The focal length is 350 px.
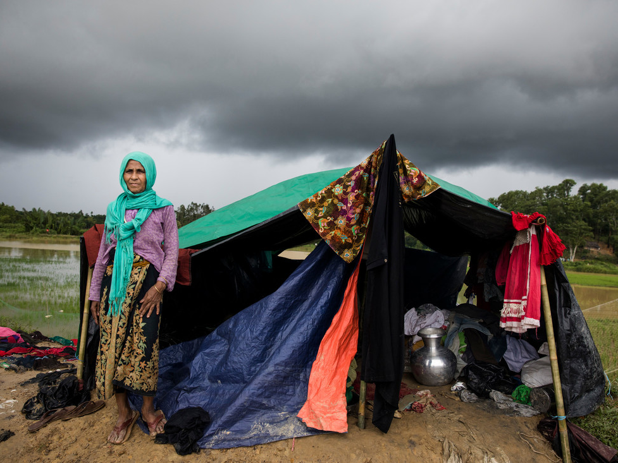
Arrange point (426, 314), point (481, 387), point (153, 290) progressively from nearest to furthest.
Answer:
point (153, 290)
point (481, 387)
point (426, 314)

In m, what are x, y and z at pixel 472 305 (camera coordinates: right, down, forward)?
(2.00, 0.91, 4.34)

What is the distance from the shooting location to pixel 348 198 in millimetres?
2800

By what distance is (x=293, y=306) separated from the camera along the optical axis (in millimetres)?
3037

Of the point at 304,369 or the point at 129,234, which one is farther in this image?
the point at 304,369

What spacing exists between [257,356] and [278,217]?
1178mm

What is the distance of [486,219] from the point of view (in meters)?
2.94

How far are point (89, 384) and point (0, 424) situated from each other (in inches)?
26.3

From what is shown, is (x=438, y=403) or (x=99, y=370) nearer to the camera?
(x=99, y=370)

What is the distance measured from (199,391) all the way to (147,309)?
37.7 inches

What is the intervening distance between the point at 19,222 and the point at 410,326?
4812 cm

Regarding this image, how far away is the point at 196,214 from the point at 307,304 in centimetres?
3091

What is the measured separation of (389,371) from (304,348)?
705 millimetres

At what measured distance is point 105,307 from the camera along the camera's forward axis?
2.37 m

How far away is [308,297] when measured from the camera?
303 centimetres

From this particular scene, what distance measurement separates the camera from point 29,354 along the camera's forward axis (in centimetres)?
432

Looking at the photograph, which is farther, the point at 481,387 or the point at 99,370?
the point at 481,387

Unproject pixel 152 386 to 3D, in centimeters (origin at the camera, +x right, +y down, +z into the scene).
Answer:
(-107, 106, 239)

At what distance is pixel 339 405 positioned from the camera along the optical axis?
2666mm

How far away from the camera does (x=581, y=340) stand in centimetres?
286

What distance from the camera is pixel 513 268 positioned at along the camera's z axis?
3.08 m

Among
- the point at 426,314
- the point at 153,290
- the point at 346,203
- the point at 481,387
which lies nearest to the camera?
the point at 153,290

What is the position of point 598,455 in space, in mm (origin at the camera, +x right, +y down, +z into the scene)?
(2019, 1562, 2483)
